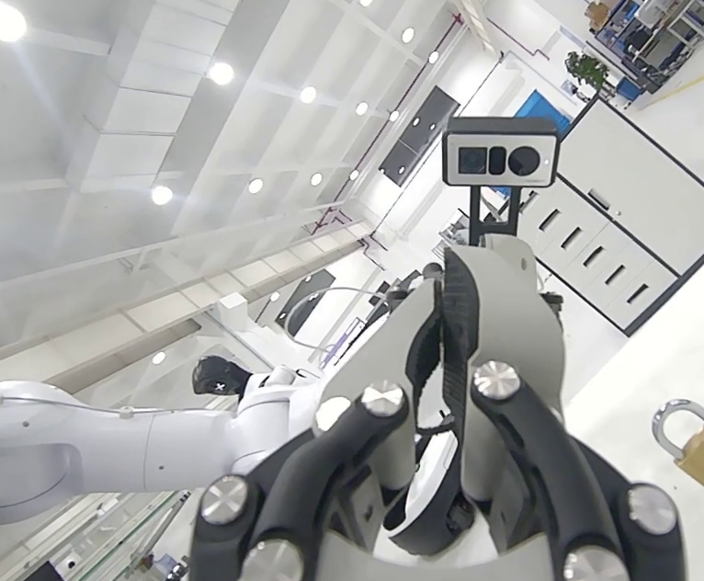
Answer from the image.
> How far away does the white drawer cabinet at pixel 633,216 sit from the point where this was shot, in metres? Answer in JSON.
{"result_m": 1.785}
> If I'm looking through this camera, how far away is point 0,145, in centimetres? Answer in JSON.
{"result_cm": 346.0}
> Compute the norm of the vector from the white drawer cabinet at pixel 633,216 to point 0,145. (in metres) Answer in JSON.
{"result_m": 4.286}
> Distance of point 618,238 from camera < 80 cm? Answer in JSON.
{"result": false}
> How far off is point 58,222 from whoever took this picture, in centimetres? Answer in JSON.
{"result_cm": 410.9}
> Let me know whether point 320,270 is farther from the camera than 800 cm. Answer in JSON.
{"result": false}
